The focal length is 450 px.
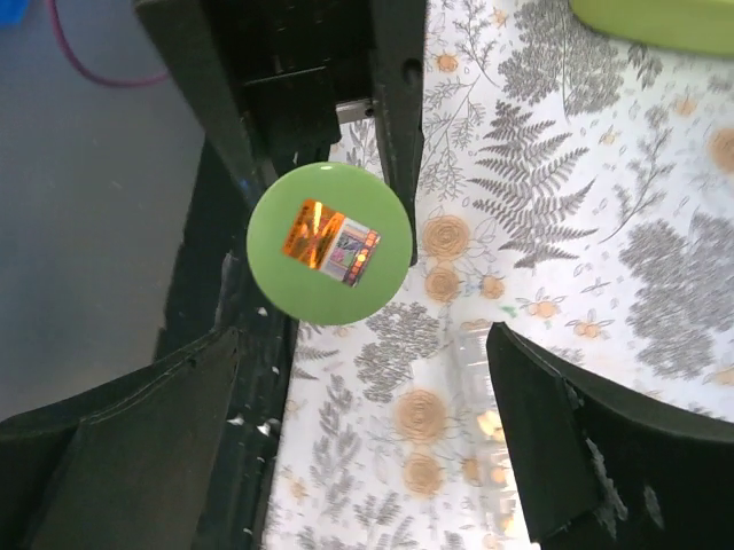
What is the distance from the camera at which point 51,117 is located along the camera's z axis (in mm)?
502

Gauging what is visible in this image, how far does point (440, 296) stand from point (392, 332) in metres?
0.049

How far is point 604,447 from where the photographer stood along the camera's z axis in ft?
0.254

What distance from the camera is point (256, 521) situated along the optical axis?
349 mm

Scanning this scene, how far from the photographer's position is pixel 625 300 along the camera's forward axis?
1.112 feet

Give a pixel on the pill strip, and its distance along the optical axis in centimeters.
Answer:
(481, 391), 34.1 centimeters

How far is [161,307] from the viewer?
0.411 m

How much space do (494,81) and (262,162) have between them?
0.303 metres

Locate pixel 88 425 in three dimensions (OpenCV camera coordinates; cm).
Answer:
(-4.4, 2.3, 7.1)

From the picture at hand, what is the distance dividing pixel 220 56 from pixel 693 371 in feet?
1.173

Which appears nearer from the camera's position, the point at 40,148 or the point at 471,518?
the point at 471,518

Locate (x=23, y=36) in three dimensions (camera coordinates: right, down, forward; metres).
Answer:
(-0.419, -0.298, 0.544)

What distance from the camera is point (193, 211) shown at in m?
0.431

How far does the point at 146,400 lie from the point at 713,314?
1.246ft

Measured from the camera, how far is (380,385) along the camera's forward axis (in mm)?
357

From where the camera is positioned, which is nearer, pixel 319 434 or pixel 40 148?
pixel 319 434

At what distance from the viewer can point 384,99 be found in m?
0.174

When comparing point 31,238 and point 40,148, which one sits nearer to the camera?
point 31,238
